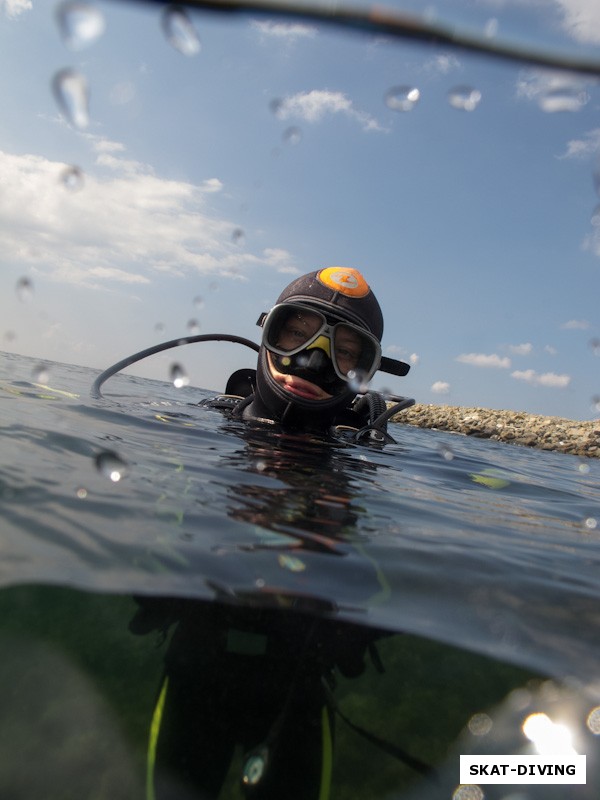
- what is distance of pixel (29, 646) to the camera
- Its depth is about 38.1cm.
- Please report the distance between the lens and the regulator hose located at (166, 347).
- Close to 112.5cm.
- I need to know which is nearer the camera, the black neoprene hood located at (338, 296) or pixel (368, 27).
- Pixel (368, 27) is the nearer one.
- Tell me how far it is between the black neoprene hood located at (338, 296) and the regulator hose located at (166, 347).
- That's roughly 36.0cm.
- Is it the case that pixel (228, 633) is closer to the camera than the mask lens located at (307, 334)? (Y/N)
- Y
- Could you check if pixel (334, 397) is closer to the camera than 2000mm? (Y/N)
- Y
